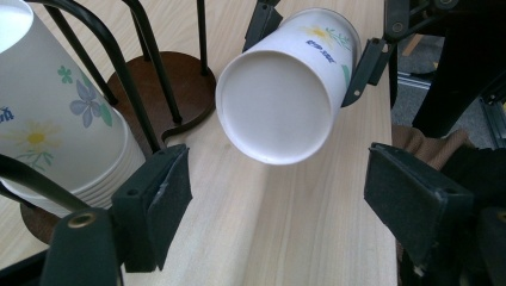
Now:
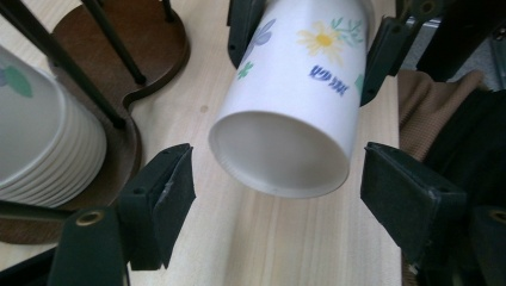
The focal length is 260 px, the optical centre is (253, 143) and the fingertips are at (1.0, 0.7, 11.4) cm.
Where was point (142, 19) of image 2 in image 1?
[182, 72]
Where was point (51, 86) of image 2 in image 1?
[121, 120]
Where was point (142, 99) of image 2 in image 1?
[176, 135]
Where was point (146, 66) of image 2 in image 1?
[182, 108]
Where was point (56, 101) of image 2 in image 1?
[123, 132]
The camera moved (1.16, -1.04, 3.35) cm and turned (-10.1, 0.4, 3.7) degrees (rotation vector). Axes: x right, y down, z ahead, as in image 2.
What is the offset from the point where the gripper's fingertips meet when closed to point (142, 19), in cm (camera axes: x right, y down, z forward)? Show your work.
Same point in image 1: (182, 72)
Lens distortion: small
With the camera's turn undone = (182, 72) rotated by (10.1, -0.4, -3.7) degrees = (169, 25)
Shift in x = 169 - 142 = 27 px
Pixels from centre = 169 - 253 = -84 px
Depth = (focal length × move right - pixels from centre × move ahead) / shift = (260 × 1.16 - (-84) × 3.35) / 27 = (301.6 - (-281.4)) / 27 = 583 / 27 = 21.6 cm
Right of the camera = (x - centre x) × depth / focal length = (142 - 253) × 21.6 / 260 = -9.2 cm
Down from the camera = (y - centre y) × depth / focal length = (19 - 143) × 21.6 / 260 = -10.3 cm
Offset = (right, down, depth) - fingertips = (-9.2, -10.3, 21.6) - (1.0, 0.7, 11.4) = (-10.2, -11.0, 10.2) cm
Between the fingers? no
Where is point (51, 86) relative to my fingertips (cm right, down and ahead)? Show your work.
Same point in image 1: (121, 120)
Lens distortion: small
With the camera's turn undone = (121, 120) rotated by (10.1, -0.4, -3.7) degrees = (112, 82)
Shift in x = 112 - 51 = 61 px
Pixels from centre = 112 - 253 = -141 px
Depth = (focal length × move right - pixels from centre × move ahead) / shift = (260 × 1.16 - (-141) × 3.35) / 61 = (301.6 - (-472.35)) / 61 = 773.95 / 61 = 12.7 cm
Right of the camera = (x - centre x) × depth / focal length = (51 - 253) × 12.7 / 260 = -9.9 cm
Down from the camera = (y - centre y) × depth / focal length = (86 - 143) × 12.7 / 260 = -2.8 cm
Offset = (right, down, depth) - fingertips = (-9.9, -2.8, 12.7) - (1.0, 0.7, 11.4) = (-10.9, -3.5, 1.3) cm
Between the fingers? no
